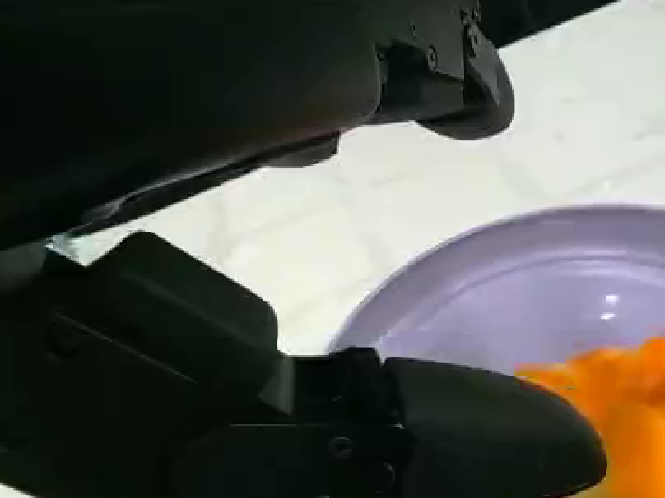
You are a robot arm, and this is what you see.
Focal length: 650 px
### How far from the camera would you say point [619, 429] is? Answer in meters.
About 0.172 meters

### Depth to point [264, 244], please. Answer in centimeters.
About 40.8 centimeters

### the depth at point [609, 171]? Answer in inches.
About 13.8 inches

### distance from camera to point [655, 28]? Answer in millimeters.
About 463 millimeters

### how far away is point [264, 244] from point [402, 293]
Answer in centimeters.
About 14.0 centimeters

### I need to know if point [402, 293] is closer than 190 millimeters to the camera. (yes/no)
No

